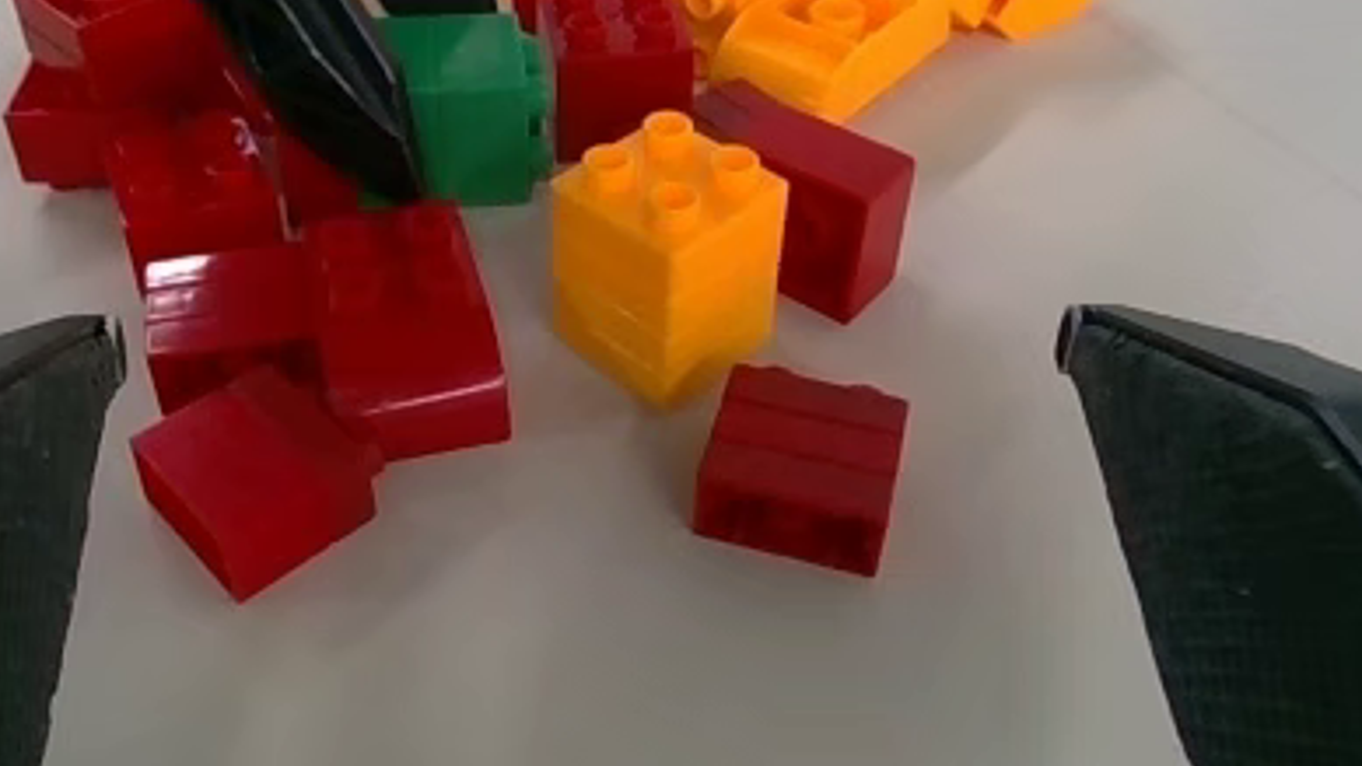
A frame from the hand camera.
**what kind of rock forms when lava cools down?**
igneous rock

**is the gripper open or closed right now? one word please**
open

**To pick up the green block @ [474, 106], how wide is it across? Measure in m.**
0.029 m.

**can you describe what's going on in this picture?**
a bunch of plastic toy building bricks in red, yellow-orange and green are scattered on a pale surface. dark gripper fingers show at the left and right edges, and another black pointed thing reaches in among the bricks at the upper left. nothing is being held between the two fingers at the edges.

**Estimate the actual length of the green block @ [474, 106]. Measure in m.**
0.042 m.

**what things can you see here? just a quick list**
toy building blocks, black gripper fingers, a pale tabletop

